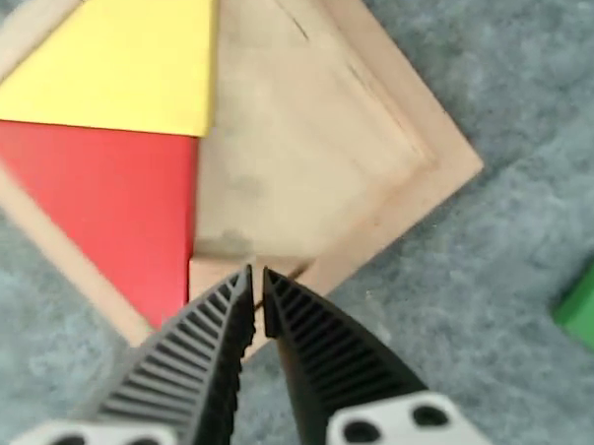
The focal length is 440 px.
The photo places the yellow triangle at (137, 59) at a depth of 13 cm.
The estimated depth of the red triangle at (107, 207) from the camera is 14 cm.
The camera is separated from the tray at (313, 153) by 14 cm.
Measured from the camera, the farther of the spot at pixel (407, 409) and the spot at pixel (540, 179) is the spot at pixel (540, 179).
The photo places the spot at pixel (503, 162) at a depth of 14 cm.
